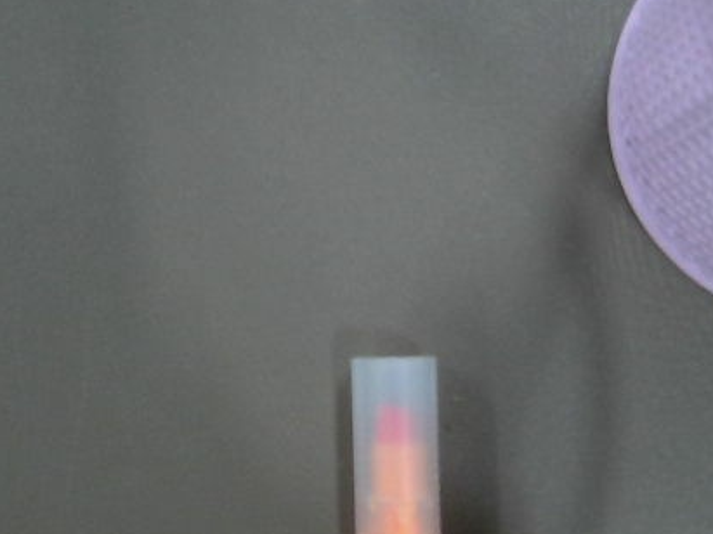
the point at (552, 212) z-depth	0.16m
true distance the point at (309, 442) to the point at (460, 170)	0.06m
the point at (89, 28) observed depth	0.16m
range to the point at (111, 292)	0.16m
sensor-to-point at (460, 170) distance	0.16m
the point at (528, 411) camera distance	0.16m
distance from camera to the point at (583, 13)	0.16m
